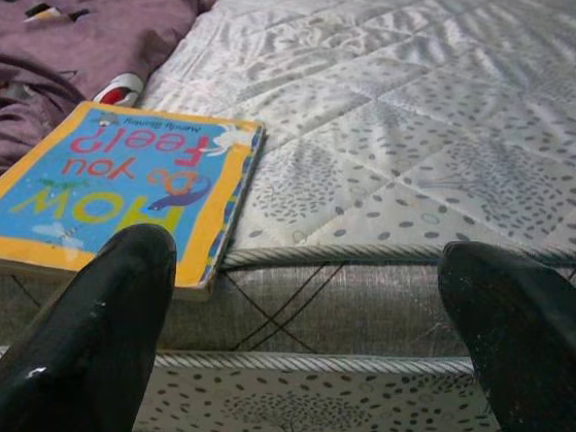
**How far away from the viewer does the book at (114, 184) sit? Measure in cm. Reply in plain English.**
The camera sees the book at (114, 184) at a depth of 28.4 centimeters.

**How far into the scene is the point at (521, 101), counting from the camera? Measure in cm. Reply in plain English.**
The range from the camera to the point at (521, 101) is 37.5 centimeters.

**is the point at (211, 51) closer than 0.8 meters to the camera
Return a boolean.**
true

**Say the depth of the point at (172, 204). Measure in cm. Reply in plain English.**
The distance from the camera to the point at (172, 204) is 27.2 centimeters.

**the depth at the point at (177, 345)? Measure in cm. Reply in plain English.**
The range from the camera to the point at (177, 345) is 26.2 centimeters.

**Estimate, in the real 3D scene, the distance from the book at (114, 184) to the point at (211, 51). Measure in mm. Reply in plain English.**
Measured in 3D, the distance from the book at (114, 184) to the point at (211, 51) is 327 millimeters.

